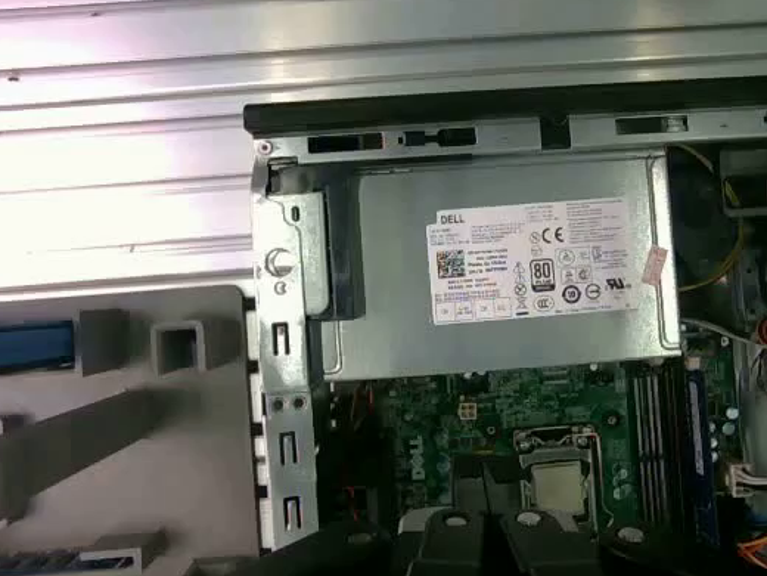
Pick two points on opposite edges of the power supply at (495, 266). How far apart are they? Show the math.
Physical size ≈ 7.9 cm
Endpoints: (488, 158), (502, 368)
Size in pixels = √((502 - 488)² + (368 - 158)²) = 210 px
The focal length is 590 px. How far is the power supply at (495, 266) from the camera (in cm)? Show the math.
Distance = focal length · physical size / size in pixels = 590 · 7.9 / 210 = 22.2 cm
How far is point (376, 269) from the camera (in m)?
0.22
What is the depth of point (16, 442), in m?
0.24
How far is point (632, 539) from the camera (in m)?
0.10
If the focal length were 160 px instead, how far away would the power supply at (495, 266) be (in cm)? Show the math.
Distance = focal length · physical size / size in pixels = 160 · 7.9 / 210 = 6.0 cm
